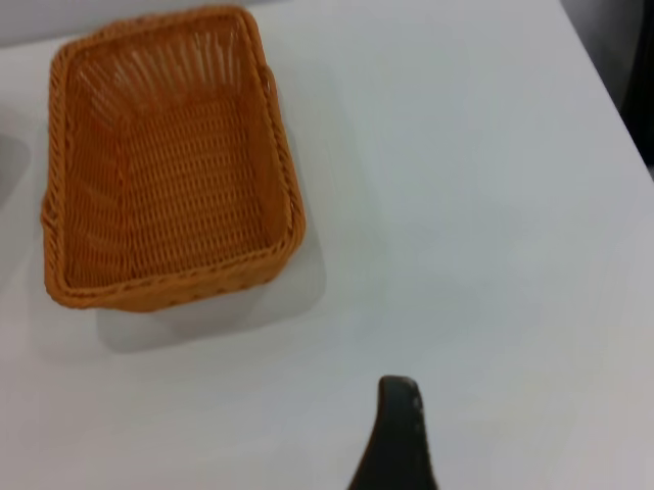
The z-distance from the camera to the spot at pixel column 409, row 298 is 518 millimeters.
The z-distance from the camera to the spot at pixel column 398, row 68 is 650 millimeters.
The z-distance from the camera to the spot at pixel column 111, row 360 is 519 millimeters.
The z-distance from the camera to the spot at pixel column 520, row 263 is 522 millimeters.
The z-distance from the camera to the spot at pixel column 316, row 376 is 493 millimeters.
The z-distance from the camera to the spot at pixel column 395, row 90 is 635 millimeters.
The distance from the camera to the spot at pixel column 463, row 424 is 462 millimeters.
